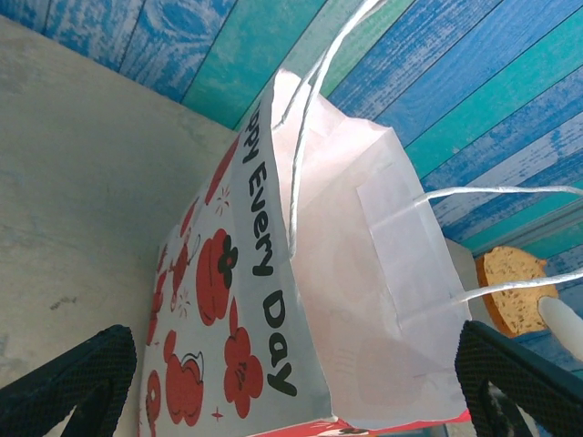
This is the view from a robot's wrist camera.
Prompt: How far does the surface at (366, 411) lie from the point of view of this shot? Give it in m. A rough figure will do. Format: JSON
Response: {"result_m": 0.25}

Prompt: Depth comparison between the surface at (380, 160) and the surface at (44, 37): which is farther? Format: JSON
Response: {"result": "surface at (44, 37)"}

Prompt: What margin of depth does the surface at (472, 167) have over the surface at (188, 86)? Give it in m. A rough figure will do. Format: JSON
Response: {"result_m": 0.17}

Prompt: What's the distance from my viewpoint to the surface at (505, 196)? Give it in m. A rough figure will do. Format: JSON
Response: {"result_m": 0.79}

